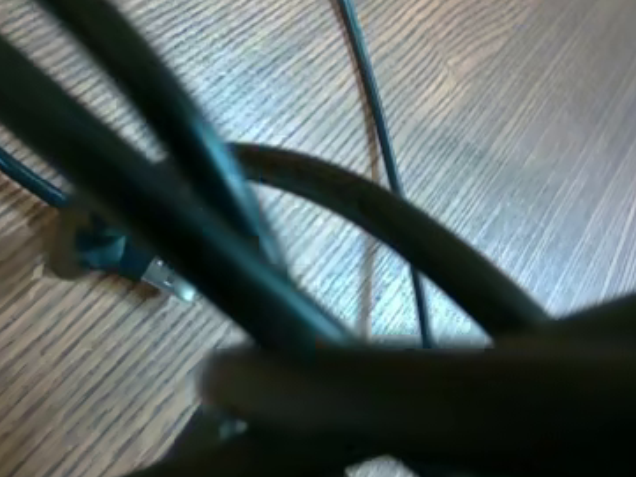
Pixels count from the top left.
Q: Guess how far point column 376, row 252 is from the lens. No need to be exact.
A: 17 centimeters
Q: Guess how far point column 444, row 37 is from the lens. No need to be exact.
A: 21 centimeters
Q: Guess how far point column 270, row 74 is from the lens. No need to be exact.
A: 15 centimeters
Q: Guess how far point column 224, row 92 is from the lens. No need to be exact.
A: 14 centimeters
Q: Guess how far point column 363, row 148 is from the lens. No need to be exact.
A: 17 centimeters
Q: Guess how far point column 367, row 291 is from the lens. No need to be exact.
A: 17 centimeters
